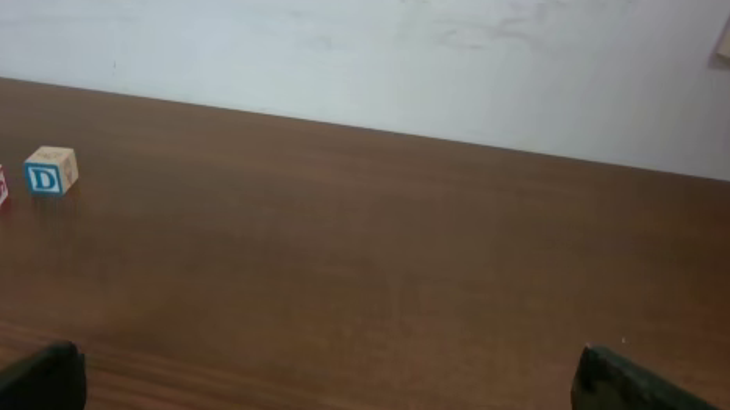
Input: Quick one: depth of the surface at column 207, row 246? No need to be exact.
Output: About 39 cm
Input: What's the depth of the surface at column 400, row 241 in this frame? No need to be exact.
Output: About 43 cm
Input: What's the camera's distance to the surface at column 171, row 222? No need to be exact.
Output: About 41 cm
Input: Say the depth of the surface at column 701, row 46. No need to be exact.
Output: About 55 cm
Input: Estimate how far from the lens the surface at column 400, row 204 is. No need to be exact.
Output: About 48 cm
Input: whether the surface at column 302, row 307 is farther from the viewer than the surface at column 466, row 196
Output: No
